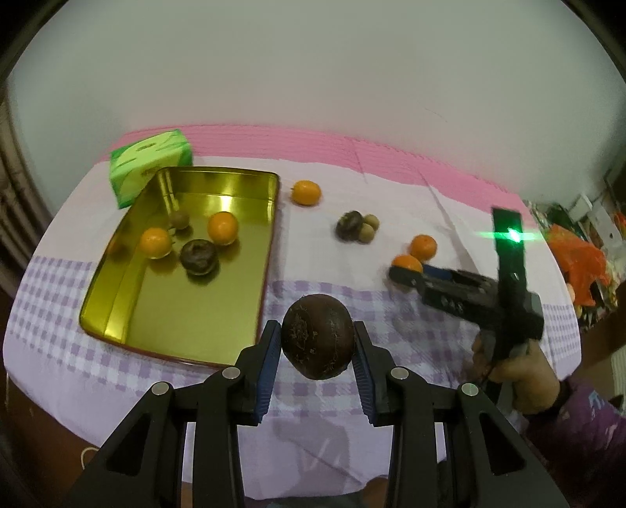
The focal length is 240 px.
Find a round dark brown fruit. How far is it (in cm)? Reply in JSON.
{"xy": [318, 336], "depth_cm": 10.2}
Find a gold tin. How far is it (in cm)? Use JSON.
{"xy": [176, 313], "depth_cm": 21.2}
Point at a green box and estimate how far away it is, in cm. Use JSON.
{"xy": [151, 164], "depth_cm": 25.9}
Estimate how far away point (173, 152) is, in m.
0.27
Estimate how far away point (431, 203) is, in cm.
40.8
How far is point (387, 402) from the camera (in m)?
0.07
